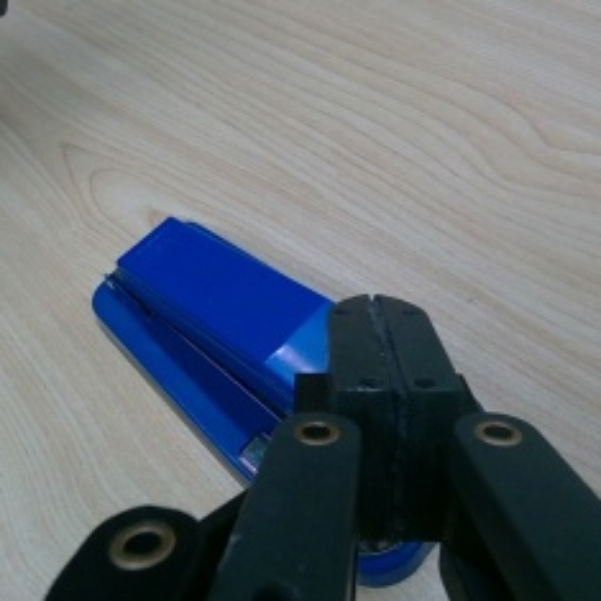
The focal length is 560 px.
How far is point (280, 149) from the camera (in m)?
0.23
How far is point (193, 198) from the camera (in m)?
0.22
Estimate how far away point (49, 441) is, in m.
0.17
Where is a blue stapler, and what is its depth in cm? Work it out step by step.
Pixel: (213, 320)
Endpoints: (166, 395), (257, 262)
Size in pixels = √((257 − 166)² + (395 − 262)²) = 161 px
Actual size ≈ 4.9 cm
Distance = focal length × actual size ÷ size in pixels = 560 × 4.9 ÷ 161 = 17.0 cm
